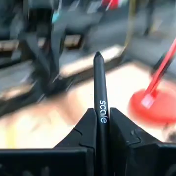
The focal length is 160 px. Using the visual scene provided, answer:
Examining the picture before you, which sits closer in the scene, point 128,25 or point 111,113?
point 111,113

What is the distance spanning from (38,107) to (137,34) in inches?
130.34

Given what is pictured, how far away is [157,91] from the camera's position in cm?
48.4

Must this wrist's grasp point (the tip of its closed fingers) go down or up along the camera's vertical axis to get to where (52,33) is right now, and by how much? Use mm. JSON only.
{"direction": "up", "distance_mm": 130}

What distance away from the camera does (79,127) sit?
2.97 inches

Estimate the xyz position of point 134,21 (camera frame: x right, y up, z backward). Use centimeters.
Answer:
(113.3, 163.9, -389.0)

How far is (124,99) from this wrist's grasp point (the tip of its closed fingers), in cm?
42.5

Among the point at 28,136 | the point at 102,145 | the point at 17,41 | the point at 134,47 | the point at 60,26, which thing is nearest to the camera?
the point at 102,145

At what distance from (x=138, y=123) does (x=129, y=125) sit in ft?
1.261

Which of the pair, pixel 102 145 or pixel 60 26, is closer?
pixel 102 145

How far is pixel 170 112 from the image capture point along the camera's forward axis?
42.0cm

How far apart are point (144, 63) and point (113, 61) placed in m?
0.131

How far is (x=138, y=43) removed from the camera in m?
3.012

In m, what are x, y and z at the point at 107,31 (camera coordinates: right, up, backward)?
(0.459, 1.347, -3.781)

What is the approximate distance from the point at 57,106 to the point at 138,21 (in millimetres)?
3936

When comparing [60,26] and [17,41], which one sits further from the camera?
[60,26]

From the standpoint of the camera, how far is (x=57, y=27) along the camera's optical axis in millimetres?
327

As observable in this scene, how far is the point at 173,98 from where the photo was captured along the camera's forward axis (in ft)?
1.493

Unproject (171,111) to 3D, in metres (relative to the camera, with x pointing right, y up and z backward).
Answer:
(0.220, -0.063, -0.420)

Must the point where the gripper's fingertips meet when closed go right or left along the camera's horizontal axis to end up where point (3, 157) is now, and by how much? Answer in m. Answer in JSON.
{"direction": "left", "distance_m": 0.027}

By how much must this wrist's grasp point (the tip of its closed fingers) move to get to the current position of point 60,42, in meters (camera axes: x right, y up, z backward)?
(-0.066, 0.115, -0.223)

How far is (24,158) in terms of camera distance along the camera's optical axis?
34 mm

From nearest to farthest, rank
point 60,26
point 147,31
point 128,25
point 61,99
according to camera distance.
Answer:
point 60,26
point 61,99
point 147,31
point 128,25

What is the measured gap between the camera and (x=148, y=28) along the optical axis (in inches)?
131.42

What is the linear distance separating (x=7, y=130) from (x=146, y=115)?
16.15 inches

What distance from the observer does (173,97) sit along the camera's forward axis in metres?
0.460

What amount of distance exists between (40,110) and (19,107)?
0.080m
